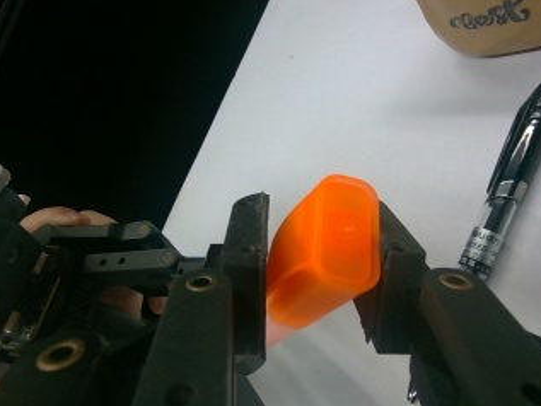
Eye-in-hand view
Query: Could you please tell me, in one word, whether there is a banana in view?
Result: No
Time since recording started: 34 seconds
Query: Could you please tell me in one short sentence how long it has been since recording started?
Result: It has been 34 seconds since recording started.
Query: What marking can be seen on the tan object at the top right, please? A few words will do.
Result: Dark, script-style lettering
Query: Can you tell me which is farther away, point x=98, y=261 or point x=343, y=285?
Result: point x=98, y=261
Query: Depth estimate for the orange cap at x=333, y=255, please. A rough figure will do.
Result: 3 inches
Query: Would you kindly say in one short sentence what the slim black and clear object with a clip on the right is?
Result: It is a pen.
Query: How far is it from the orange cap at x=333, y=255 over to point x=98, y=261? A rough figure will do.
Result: 6 inches
